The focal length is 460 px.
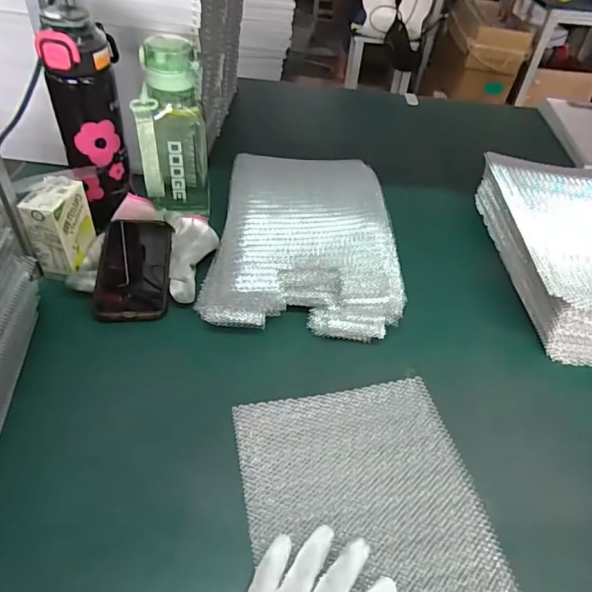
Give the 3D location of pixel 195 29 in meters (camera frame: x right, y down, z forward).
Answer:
(-0.129, -0.343, 0.590)

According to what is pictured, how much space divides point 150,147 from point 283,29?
2006mm

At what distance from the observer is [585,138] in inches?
39.00

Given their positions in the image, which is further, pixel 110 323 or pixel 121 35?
pixel 121 35

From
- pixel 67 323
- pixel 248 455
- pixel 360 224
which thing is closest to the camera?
pixel 248 455

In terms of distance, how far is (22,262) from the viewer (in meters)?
0.465

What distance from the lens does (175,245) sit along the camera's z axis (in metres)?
0.596

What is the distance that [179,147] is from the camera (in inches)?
23.04

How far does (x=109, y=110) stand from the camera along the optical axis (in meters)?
0.546

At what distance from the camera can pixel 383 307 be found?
0.515m

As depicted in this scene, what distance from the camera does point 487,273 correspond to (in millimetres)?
640

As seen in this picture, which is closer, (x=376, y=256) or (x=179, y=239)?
(x=376, y=256)

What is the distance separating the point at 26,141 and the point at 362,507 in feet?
2.244

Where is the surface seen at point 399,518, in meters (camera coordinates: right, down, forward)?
(0.090, 0.194, 0.400)

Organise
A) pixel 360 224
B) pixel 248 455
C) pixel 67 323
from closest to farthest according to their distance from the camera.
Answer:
1. pixel 248 455
2. pixel 67 323
3. pixel 360 224

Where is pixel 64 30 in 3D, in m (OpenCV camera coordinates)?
(-0.238, -0.274, 0.473)

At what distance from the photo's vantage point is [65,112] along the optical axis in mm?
544

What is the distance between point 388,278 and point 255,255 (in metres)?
0.157

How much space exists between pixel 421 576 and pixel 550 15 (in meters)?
2.424

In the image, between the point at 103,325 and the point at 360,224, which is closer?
the point at 103,325

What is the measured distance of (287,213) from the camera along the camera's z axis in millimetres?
590

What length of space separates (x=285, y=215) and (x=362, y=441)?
0.961 ft

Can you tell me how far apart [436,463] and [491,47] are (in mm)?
2113
